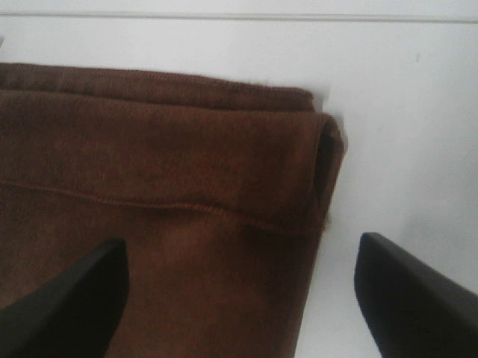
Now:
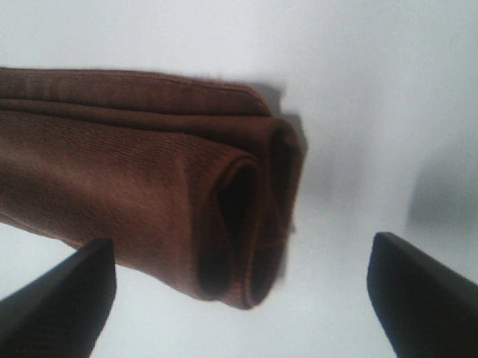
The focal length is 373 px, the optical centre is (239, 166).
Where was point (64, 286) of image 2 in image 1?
on the gripper
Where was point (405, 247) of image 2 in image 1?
on the gripper
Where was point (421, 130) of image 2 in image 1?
out of view
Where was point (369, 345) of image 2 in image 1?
out of view
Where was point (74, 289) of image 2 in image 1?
on the gripper
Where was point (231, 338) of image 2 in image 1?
out of view
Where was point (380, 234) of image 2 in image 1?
on the gripper
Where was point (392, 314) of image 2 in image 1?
on the gripper
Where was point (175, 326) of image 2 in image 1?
out of view
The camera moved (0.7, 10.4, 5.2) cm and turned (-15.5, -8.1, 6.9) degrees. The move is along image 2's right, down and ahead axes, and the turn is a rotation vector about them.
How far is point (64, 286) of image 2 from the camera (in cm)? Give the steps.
In image 1: it moves with the camera, so can't triangulate
Depth ≈ 8.8 cm
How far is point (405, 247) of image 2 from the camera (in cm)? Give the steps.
In image 1: it moves with the camera, so can't triangulate
Depth ≈ 10.4 cm
